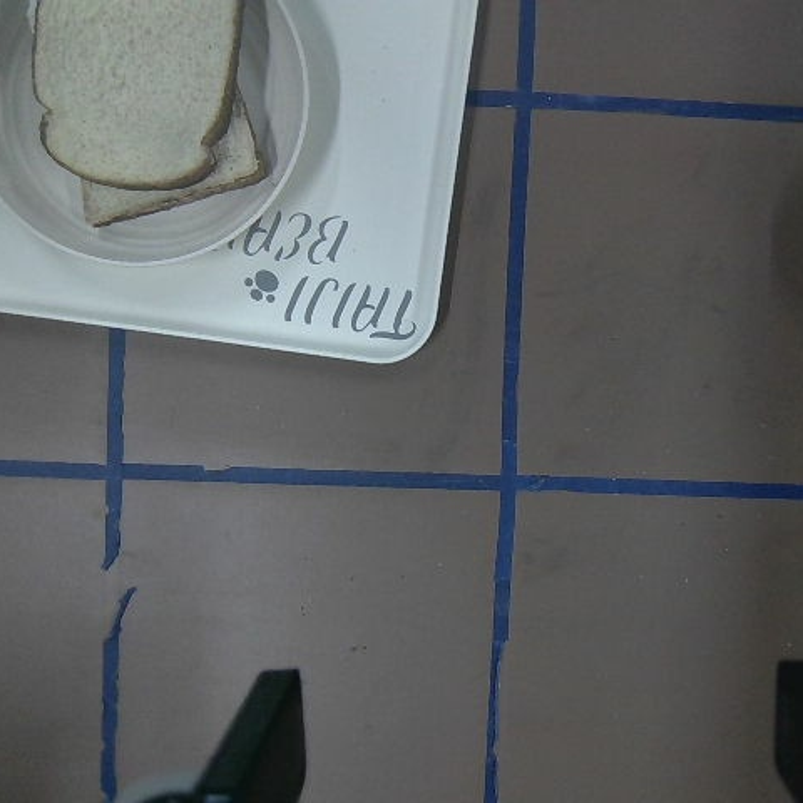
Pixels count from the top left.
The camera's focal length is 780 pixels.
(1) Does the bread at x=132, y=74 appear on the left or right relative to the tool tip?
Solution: left
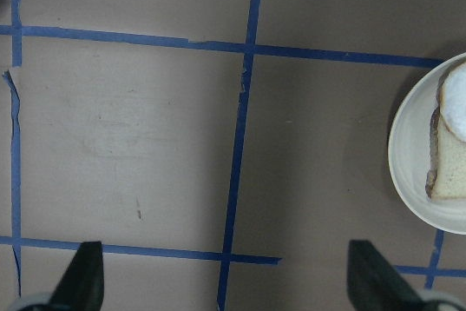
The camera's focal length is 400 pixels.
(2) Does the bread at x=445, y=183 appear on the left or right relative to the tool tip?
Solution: right
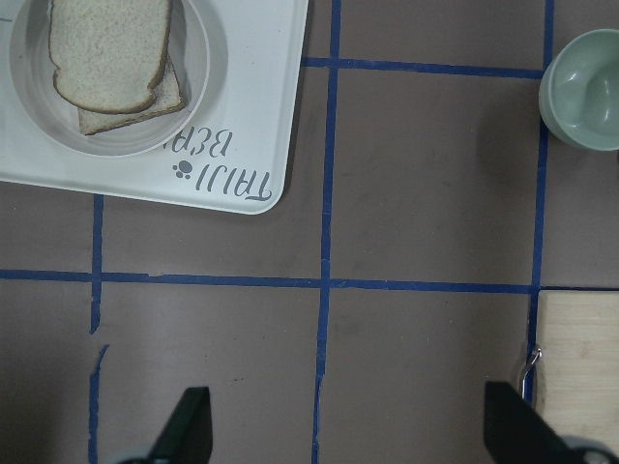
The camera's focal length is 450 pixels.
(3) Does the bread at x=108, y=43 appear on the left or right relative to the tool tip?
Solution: left
